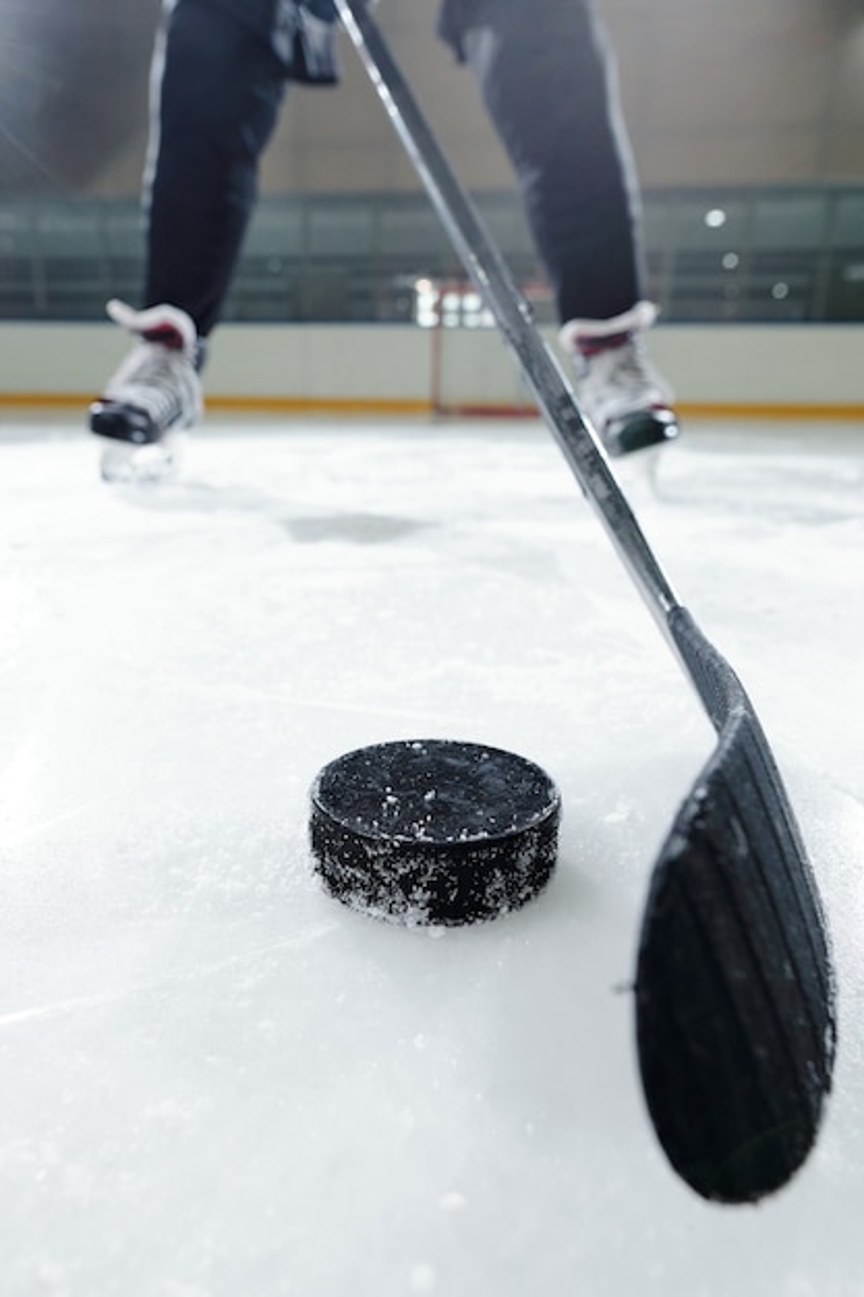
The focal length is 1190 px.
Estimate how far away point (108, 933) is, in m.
0.360
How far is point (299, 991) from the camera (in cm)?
34.3
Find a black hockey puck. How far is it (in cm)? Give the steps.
Location: (434, 831)
Opposite edges: (309, 827), (556, 833)
Span in pixels = sqrt((556 - 309)^2 + (833 - 827)^2) = 247 px
True span: about 7.6 cm
Distance from the camera = focal length * true span / span in pixels = 1190 * 7.6 / 247 = 36.6 cm
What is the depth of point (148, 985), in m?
0.345
